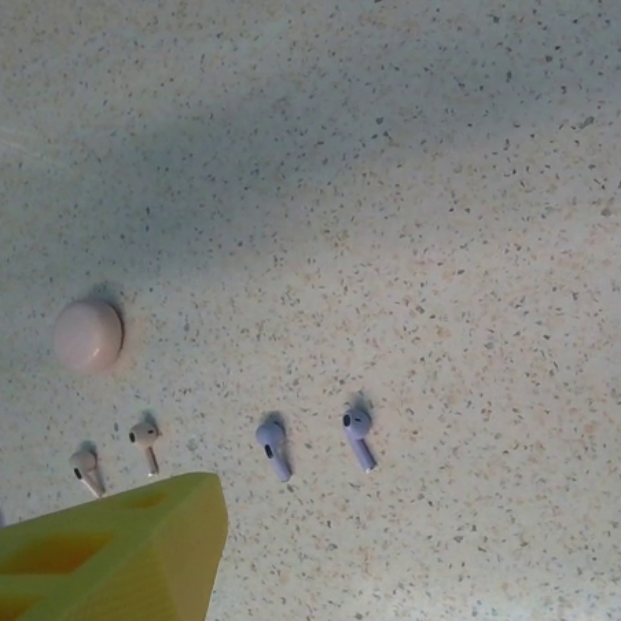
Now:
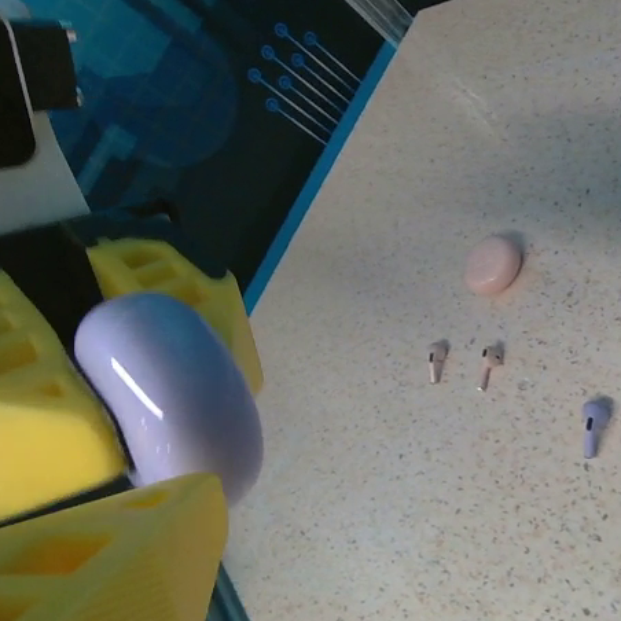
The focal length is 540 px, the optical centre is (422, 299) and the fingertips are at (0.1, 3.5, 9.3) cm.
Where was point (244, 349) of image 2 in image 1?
out of view
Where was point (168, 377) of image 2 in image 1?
out of view
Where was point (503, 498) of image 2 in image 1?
[235, 566]
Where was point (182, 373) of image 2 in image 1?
out of view
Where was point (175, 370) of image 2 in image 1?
out of view
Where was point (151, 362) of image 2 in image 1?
out of view
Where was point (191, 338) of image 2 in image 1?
out of view
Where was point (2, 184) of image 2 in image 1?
out of view
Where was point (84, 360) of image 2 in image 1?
out of view
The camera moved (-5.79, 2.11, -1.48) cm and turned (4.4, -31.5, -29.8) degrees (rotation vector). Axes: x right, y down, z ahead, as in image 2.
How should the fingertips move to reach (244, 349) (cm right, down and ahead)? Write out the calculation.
In image 1: out of view, so can't triangulate
Depth ≈ 12.9 cm
Right of the camera = (x - centre x) × depth / focal length = (244 - 422) × 12.9 / 540 = -4.3 cm
Down from the camera = (y - centre y) × depth / focal length = (349 - 299) × 12.9 / 540 = 1.2 cm
Offset = (right, down, depth) - fingertips = (-4.3, 1.2, 12.9) - (0.1, 3.5, 9.3) = (-4.4, -2.3, 3.6) cm
Would closing now pinch that exact spot? no
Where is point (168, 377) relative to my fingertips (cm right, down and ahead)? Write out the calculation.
In image 1: out of view, so can't triangulate
Depth ≈ 9.7 cm
Right of the camera = (x - centre x) × depth / focal length = (168 - 422) × 9.7 / 540 = -4.6 cm
Down from the camera = (y - centre y) × depth / focal length = (377 - 299) × 9.7 / 540 = 1.4 cm
Offset = (right, down, depth) - fingertips = (-4.6, 1.4, 9.7) - (0.1, 3.5, 9.3) = (-4.7, -2.1, 0.4) cm
Would closing now pinch that exact spot? maybe
